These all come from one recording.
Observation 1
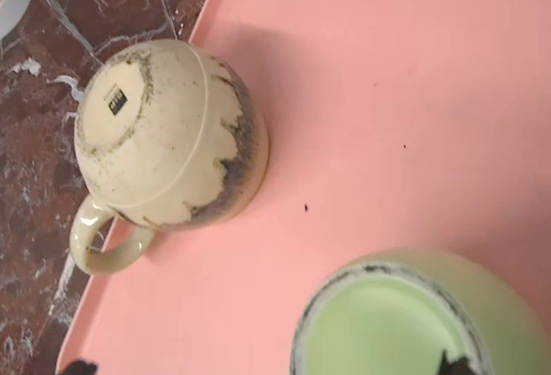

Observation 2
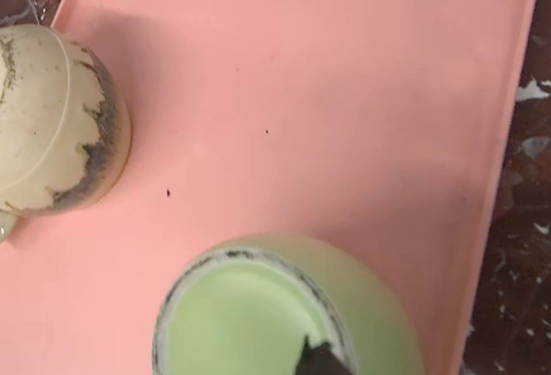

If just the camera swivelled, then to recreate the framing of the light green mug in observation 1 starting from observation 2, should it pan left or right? left
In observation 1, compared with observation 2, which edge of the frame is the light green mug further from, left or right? left
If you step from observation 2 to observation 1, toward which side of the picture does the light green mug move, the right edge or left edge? right edge
